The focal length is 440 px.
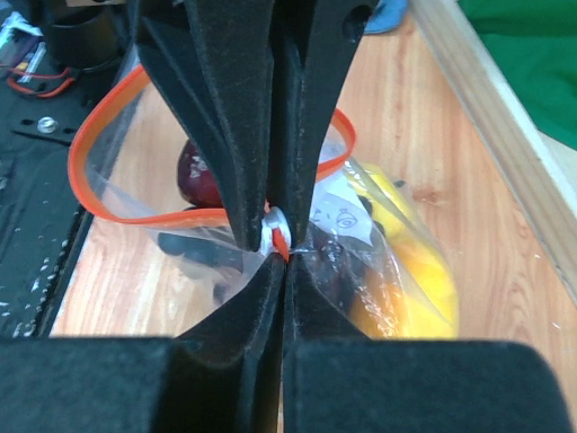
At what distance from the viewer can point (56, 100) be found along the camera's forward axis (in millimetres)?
390

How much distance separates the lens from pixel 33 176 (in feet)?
1.20

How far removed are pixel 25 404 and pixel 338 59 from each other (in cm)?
9.6

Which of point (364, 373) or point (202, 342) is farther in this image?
point (202, 342)

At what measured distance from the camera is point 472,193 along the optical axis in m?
0.42

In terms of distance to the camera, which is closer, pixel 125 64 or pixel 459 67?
pixel 125 64

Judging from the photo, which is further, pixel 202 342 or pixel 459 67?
pixel 459 67

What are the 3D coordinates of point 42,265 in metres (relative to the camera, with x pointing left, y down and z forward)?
(0.188, 0.037, 0.341)

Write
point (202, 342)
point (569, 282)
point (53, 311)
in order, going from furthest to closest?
point (569, 282)
point (53, 311)
point (202, 342)

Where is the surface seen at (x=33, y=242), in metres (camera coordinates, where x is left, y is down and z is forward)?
(0.198, 0.020, 0.346)

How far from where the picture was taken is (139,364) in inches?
1.31

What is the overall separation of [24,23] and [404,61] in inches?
15.14

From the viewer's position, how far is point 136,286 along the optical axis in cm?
34.4

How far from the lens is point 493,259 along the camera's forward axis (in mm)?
393

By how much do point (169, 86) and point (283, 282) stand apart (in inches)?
2.92

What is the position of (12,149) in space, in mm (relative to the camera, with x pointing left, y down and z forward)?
(229, -56, 370)

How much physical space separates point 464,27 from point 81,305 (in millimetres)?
432

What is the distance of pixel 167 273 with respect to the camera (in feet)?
1.15

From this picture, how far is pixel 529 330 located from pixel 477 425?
1.320 feet

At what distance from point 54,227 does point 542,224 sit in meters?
0.42

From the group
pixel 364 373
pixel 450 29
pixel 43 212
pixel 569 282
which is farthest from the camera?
pixel 450 29

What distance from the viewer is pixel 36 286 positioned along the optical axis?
1.100 feet

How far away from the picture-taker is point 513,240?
1.324ft
